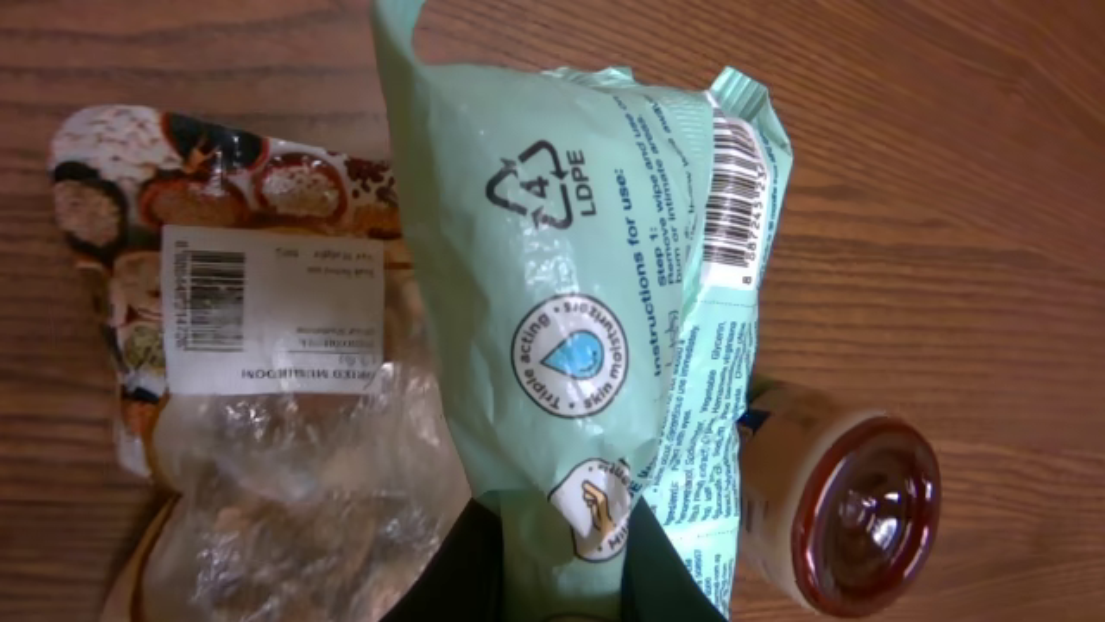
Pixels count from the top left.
To reach the barcode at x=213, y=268, the mint-green packet would have to move horizontally in the image, toward the left.
versus the barcode, the mint-green packet in camera depth: closer
